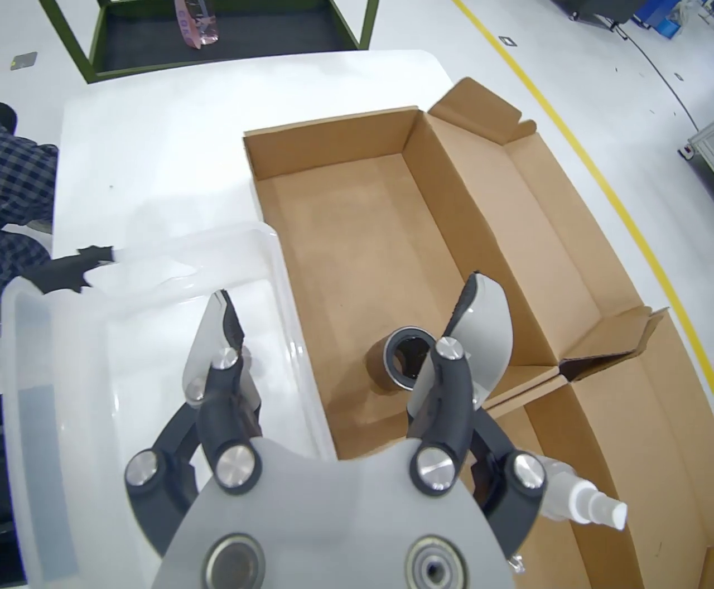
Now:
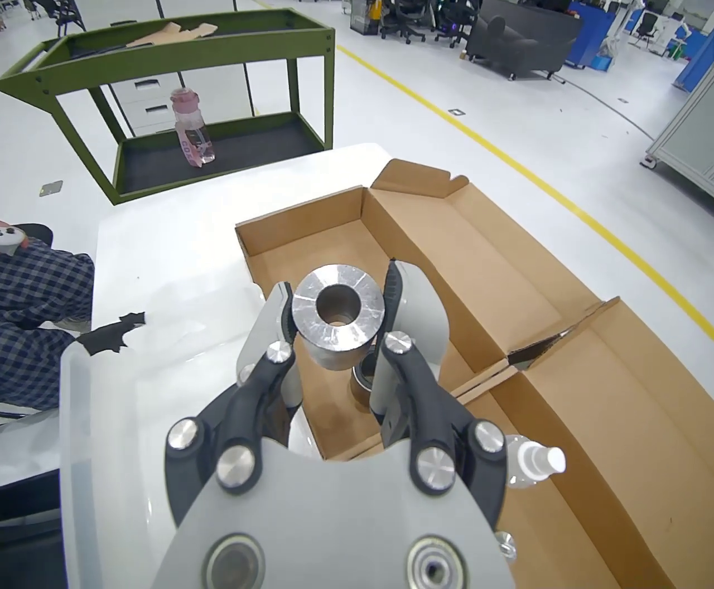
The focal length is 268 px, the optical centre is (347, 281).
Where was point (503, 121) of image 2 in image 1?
[555, 65]
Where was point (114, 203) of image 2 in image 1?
[88, 81]
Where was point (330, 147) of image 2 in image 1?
[366, 47]
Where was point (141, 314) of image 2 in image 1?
[108, 249]
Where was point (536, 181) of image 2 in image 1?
[574, 144]
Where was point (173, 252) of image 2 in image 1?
[157, 158]
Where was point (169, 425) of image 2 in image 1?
[150, 380]
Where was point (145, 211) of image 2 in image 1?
[123, 96]
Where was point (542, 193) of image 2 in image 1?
[576, 160]
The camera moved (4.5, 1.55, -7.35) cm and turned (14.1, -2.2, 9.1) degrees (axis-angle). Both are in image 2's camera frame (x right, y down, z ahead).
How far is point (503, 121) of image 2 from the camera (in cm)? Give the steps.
In image 1: (555, 65)
Lens distortion: too large to triangulate
Depth ≈ 205.8 cm
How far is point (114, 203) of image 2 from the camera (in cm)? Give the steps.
In image 1: (88, 81)
Lens distortion: too large to triangulate
Depth ≈ 70.9 cm
